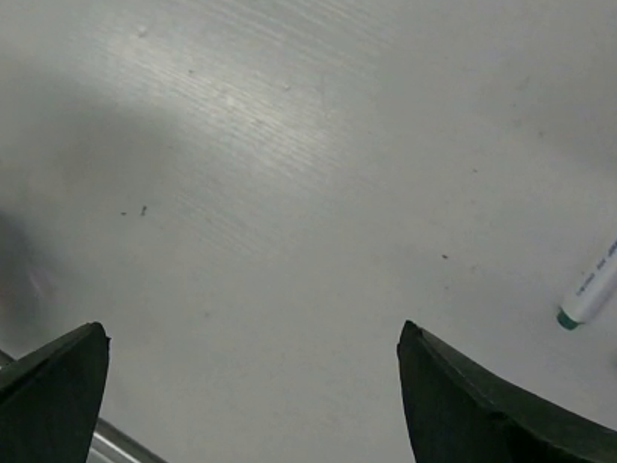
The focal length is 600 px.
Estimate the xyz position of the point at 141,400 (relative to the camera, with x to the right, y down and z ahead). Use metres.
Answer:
(-0.119, 0.120, 0.409)

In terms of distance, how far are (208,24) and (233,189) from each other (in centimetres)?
8.6

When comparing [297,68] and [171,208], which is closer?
[297,68]

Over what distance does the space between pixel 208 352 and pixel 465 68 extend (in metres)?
0.22

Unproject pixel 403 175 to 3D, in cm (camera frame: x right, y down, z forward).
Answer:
(4.6, -2.7, 29.3)

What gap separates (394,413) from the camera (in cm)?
33.9

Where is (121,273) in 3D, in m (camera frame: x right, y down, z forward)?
(-0.121, 0.027, 0.376)

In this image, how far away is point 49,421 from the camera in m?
0.11

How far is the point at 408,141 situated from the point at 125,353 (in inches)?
9.53

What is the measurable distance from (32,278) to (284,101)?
0.762 feet

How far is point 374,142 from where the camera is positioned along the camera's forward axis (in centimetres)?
29.2

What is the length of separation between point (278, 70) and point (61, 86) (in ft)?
0.46

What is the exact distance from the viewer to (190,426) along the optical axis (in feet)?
1.31

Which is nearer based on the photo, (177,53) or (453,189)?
(453,189)

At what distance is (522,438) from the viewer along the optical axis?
0.08 meters

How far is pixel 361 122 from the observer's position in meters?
0.29

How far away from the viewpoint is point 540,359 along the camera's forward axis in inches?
11.78

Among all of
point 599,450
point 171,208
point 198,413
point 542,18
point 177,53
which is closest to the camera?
point 599,450

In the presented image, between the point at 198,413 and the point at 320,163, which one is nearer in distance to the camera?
the point at 320,163

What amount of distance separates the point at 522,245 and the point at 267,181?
0.431 feet

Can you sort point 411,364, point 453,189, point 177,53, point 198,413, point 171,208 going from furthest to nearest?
point 198,413 > point 171,208 > point 177,53 > point 453,189 > point 411,364

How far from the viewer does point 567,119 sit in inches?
10.28

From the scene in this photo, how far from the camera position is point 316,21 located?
0.28m
